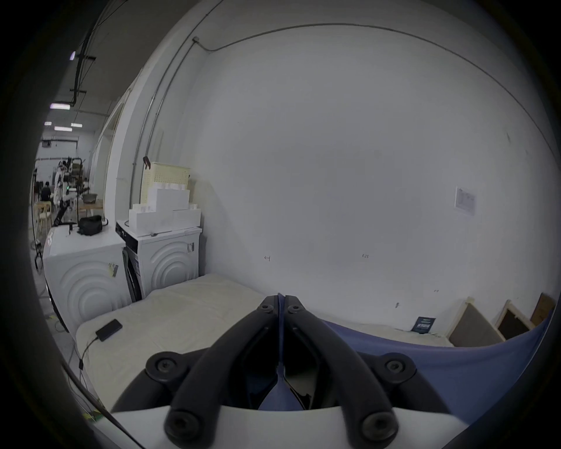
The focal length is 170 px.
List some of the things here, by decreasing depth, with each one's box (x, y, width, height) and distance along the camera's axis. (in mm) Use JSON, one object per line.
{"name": "white washing machine", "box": [115, 220, 87, 80], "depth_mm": 949}
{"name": "white box", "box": [147, 187, 43, 26], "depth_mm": 944}
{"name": "white box", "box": [129, 208, 72, 28], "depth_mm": 796}

